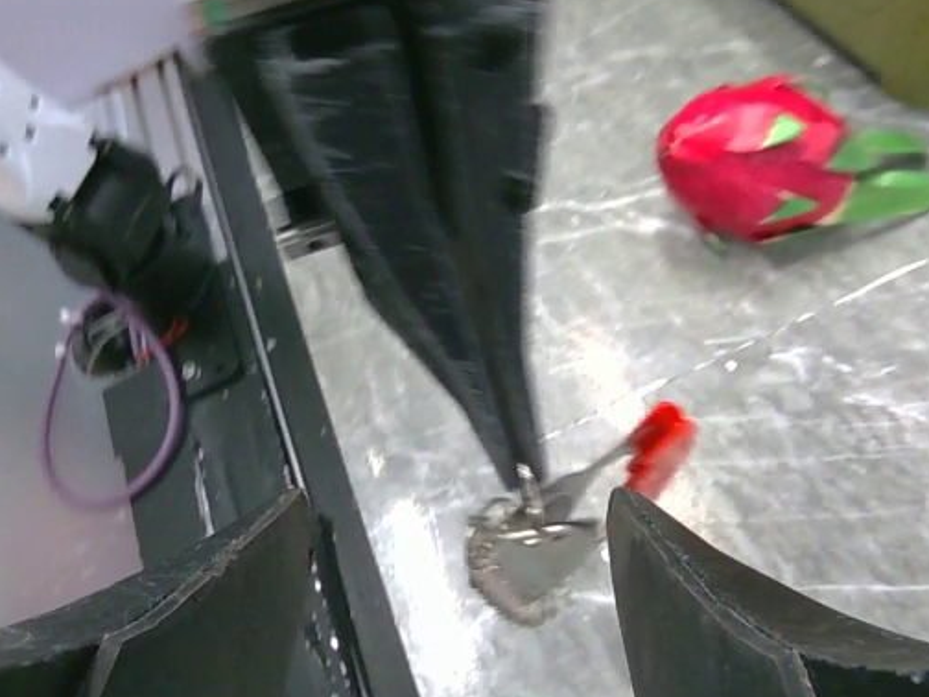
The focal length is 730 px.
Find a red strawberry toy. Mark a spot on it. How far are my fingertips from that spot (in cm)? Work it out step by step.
Where the fingertips would meet: pixel (455, 504), depth ~ 14.9 cm
Red strawberry toy: pixel (765, 159), depth ~ 41.0 cm
Ahead = object depth - fingertip depth = 41.0 - 14.9 = 26.1 cm
Right of the fingertips ~ 16.7 cm
Down from the fingertips ~ -16.3 cm
Distance = sqrt(ahead**2 + right**2 + down**2) = sqrt(26.1**2 + 16.7**2 + (-16.3)**2) = 35.0 cm
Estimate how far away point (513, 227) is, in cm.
16.4
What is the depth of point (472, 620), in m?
0.430
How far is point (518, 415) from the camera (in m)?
0.187
